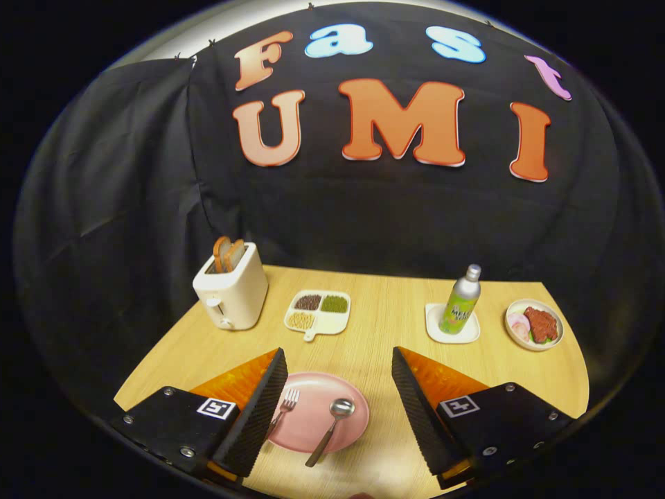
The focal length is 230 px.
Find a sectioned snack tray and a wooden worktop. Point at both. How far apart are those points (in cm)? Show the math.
Sectioned snack tray: at (317, 312), depth ≈ 55.2 cm
Wooden worktop: at (383, 312), depth ≈ 56.0 cm
Gap across the image ≈ 16.7 cm
Depth gap = 56.0 − 55.2 = 0.8 cm
Distance = √(gap across the image² + depth gap²) = √(16.7² + 0.8²) = 16.7 cm
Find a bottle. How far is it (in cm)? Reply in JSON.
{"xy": [460, 301], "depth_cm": 39.8}
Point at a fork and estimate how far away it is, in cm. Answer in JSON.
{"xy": [285, 403], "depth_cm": 32.6}
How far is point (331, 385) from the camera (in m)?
0.36
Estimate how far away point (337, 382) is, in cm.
35.7
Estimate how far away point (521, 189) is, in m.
0.48
